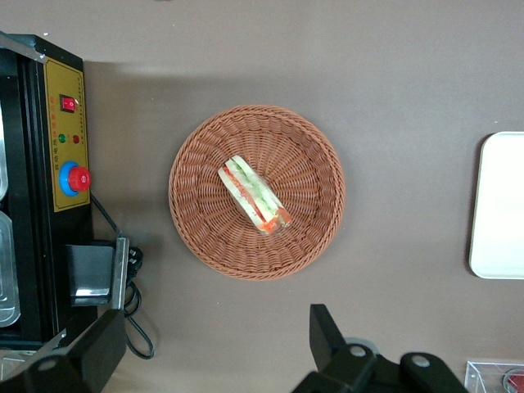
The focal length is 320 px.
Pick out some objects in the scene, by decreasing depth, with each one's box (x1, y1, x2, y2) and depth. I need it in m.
clear plastic box: [465, 361, 524, 393], 0.615 m
white rectangular tray: [470, 132, 524, 279], 0.576 m
round wicker basket: [169, 106, 346, 280], 0.559 m
wrapped sandwich: [218, 156, 292, 234], 0.493 m

